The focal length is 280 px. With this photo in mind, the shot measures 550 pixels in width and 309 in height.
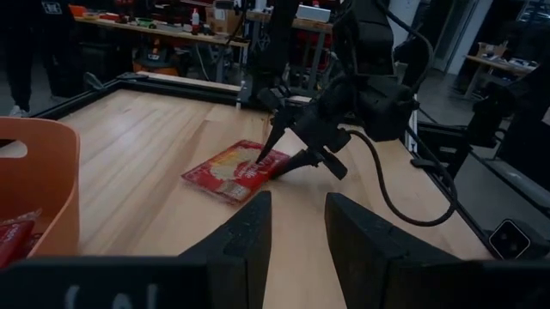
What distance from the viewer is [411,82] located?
2.166 ft

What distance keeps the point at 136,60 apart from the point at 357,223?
3.269 metres

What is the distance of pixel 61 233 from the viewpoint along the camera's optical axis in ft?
0.734

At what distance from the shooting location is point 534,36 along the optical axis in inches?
143.70

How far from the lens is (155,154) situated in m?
0.454

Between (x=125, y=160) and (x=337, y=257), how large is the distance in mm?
417

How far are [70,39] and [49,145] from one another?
306.1 centimetres

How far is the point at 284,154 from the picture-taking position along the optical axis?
0.526 m

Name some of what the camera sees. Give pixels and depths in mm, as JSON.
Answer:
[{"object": "bag", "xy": [229, 170], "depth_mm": 436}]

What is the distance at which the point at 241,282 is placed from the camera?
56mm

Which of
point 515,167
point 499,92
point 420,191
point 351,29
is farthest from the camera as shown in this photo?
point 515,167

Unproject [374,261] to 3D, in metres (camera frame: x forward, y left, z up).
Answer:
(0.065, -0.023, -0.024)

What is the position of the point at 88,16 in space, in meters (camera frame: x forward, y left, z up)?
(2.634, 1.807, 1.346)

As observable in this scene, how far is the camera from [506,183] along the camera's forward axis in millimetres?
2341

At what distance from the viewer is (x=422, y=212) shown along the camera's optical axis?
16.98 inches

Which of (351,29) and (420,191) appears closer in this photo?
(351,29)

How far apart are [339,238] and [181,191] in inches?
13.00

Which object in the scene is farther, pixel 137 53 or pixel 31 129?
pixel 137 53
